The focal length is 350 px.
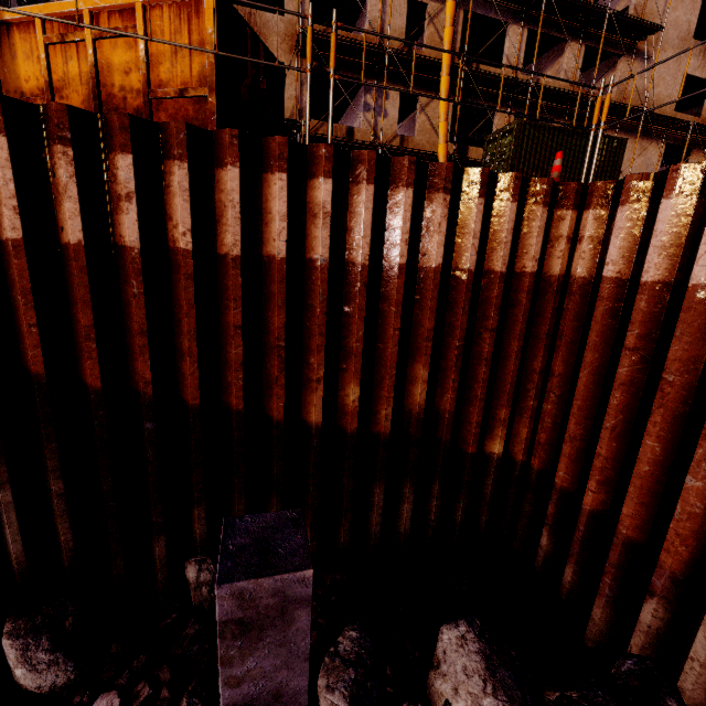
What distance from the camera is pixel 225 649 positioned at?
2.29 meters

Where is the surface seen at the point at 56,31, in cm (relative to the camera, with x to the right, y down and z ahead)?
(-387, -420, 461)

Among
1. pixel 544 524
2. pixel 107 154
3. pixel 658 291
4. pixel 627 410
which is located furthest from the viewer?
pixel 544 524

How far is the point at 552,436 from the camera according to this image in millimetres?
5574

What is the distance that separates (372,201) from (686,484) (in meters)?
4.63

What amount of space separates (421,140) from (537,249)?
17825mm

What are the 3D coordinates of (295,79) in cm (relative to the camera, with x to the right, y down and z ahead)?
(-281, -1327, 1716)

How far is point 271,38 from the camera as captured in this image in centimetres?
1648

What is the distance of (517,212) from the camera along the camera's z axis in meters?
4.82

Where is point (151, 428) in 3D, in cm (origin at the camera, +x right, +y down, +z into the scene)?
(-239, 90, 418)

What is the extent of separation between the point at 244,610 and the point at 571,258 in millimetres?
5828

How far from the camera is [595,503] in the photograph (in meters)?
4.82

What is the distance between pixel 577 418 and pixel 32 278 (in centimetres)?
679

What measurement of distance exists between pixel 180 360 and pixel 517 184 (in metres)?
4.78

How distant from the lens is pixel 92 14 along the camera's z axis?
174 inches

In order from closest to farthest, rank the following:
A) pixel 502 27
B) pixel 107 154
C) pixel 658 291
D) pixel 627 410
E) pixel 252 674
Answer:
1. pixel 252 674
2. pixel 107 154
3. pixel 658 291
4. pixel 627 410
5. pixel 502 27

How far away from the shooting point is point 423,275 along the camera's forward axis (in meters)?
4.68

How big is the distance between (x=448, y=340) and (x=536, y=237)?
6.05ft

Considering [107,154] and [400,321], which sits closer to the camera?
[107,154]

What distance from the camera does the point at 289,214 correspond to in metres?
4.00

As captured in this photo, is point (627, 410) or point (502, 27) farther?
point (502, 27)

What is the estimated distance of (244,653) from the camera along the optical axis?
7.68 feet

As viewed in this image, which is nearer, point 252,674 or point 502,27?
point 252,674
